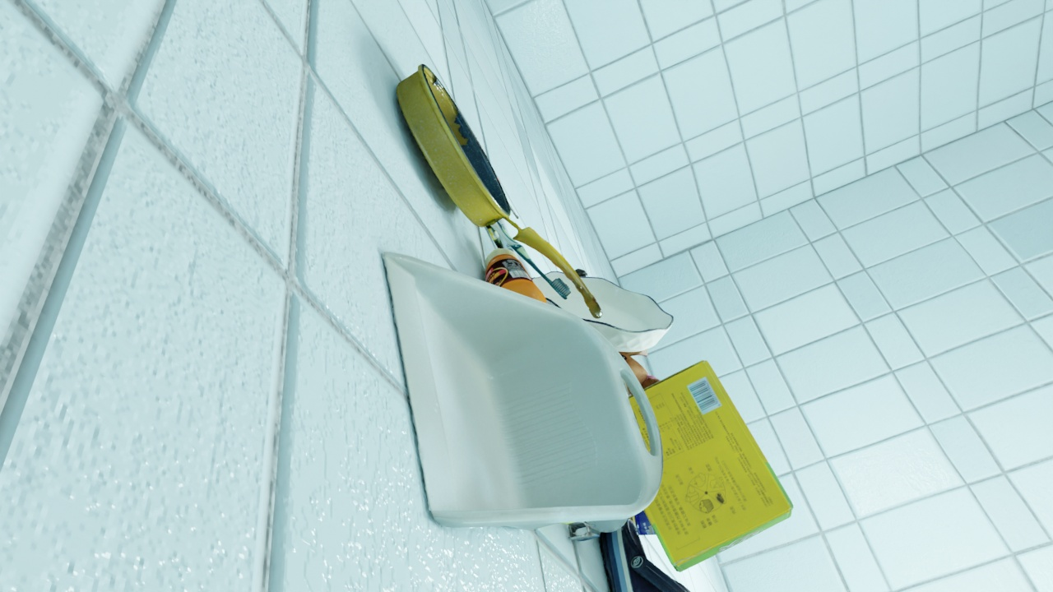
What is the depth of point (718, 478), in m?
0.894
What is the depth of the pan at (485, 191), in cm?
88.6
